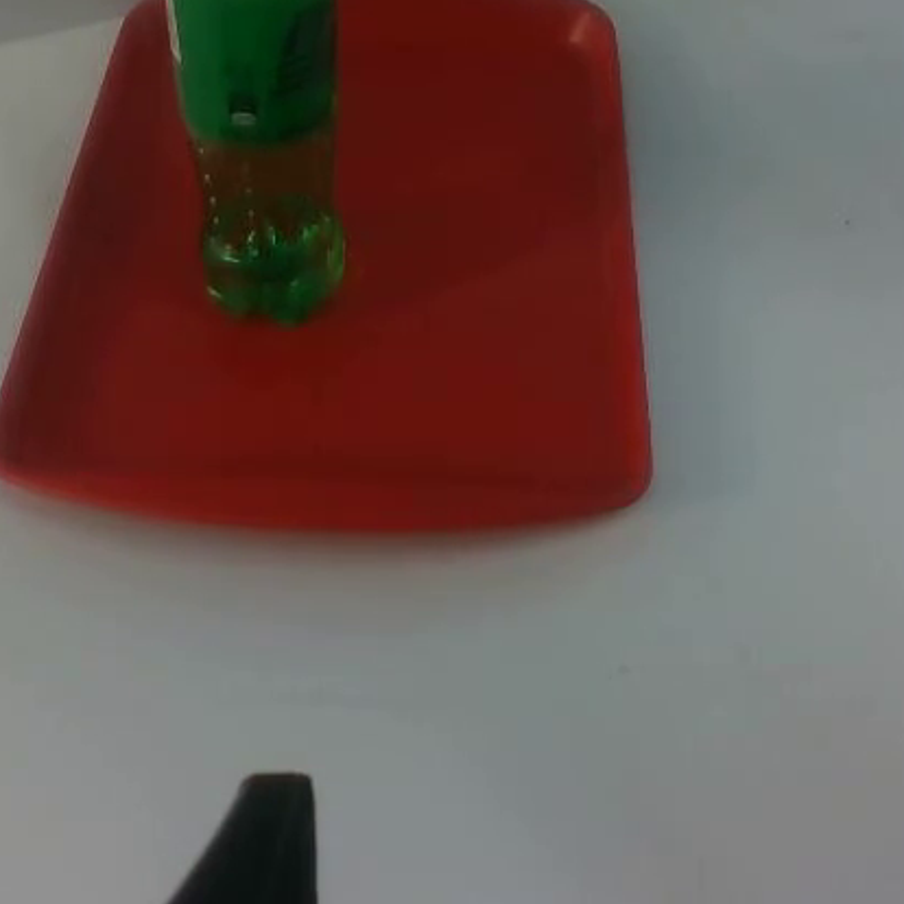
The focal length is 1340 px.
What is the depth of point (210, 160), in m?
0.515
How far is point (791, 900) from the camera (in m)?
0.409
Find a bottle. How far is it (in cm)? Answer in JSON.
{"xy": [252, 25], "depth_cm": 45.8}
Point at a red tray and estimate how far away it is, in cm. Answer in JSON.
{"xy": [461, 394], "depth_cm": 54.5}
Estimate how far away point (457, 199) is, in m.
0.625
